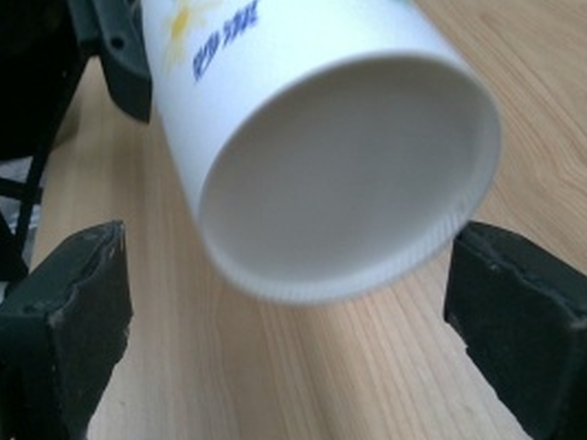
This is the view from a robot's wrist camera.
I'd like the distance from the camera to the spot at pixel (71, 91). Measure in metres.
Roughly 0.353 m from the viewpoint.
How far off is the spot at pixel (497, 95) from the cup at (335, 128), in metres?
Somewhere around 0.262 m.
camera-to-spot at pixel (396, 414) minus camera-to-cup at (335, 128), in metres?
Approximately 0.112 m.
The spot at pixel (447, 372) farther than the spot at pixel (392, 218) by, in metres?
0.102 m.
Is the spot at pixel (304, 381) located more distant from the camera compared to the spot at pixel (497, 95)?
no
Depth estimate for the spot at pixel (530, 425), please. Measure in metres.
Maybe 0.078 m.
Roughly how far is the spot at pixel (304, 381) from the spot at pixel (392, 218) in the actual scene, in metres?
I get 0.132 m.
